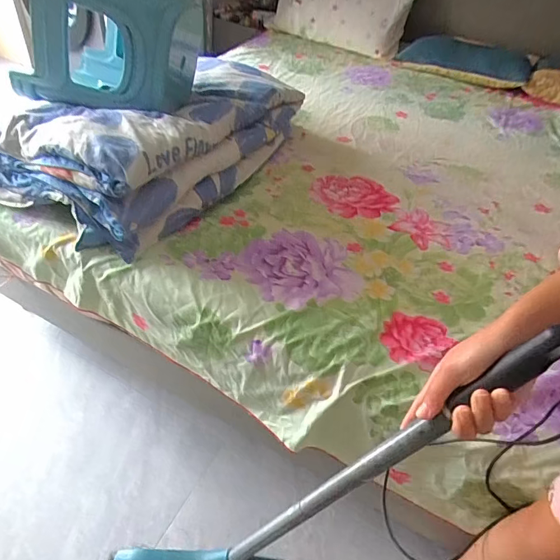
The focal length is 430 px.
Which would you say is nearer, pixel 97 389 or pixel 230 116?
pixel 230 116

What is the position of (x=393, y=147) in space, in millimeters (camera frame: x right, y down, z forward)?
(355, -414, 1360)

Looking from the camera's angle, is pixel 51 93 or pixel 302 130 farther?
pixel 302 130

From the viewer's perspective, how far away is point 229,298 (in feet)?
2.617

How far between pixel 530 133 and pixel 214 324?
4.446 ft

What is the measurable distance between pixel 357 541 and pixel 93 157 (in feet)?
3.148

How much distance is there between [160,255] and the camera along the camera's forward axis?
0.860m

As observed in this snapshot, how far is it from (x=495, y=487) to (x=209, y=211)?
29.48 inches

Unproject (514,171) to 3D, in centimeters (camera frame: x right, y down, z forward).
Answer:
(69.6, -32.2, 130.7)

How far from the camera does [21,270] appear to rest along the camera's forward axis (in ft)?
3.202

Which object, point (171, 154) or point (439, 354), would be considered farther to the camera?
point (171, 154)

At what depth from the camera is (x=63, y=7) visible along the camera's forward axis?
80.6 centimetres

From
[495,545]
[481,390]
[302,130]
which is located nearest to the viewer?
[481,390]

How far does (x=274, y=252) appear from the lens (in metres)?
0.918

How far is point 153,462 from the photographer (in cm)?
103.0

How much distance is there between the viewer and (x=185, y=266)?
2.774 feet

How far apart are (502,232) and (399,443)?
2.675 feet

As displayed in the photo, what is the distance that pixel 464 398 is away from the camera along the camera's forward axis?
37.7 centimetres

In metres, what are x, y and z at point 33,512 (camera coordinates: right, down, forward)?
(-0.550, 0.517, 0.928)

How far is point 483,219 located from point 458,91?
0.824 meters

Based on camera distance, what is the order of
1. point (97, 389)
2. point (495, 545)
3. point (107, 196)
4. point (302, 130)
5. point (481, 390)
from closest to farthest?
1. point (481, 390)
2. point (495, 545)
3. point (107, 196)
4. point (97, 389)
5. point (302, 130)

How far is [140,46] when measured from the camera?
36.97 inches

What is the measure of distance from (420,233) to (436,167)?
0.352 m
